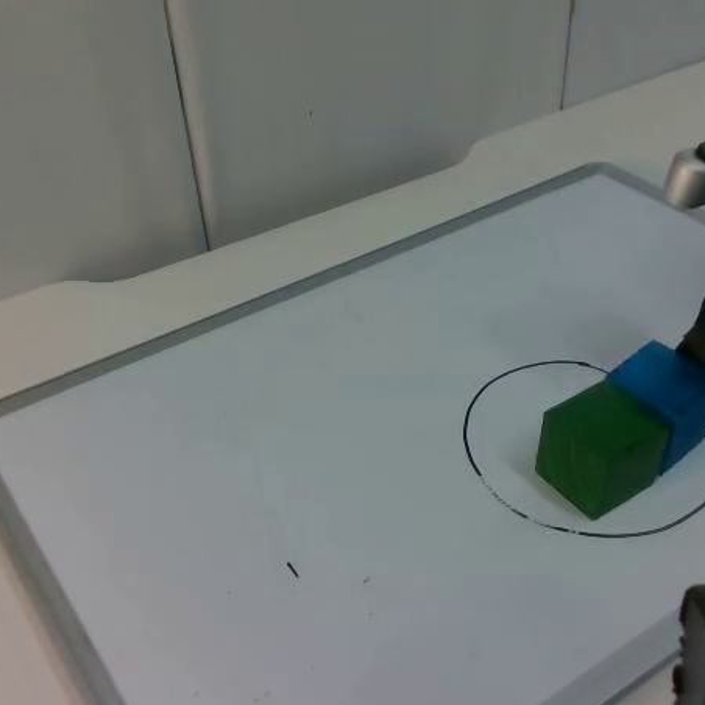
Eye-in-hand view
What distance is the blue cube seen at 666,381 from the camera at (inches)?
21 in
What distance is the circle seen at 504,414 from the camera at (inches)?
24 in
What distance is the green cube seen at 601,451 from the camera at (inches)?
20 in
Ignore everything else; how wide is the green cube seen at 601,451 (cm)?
7 cm
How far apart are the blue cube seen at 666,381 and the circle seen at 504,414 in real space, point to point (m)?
0.10 m
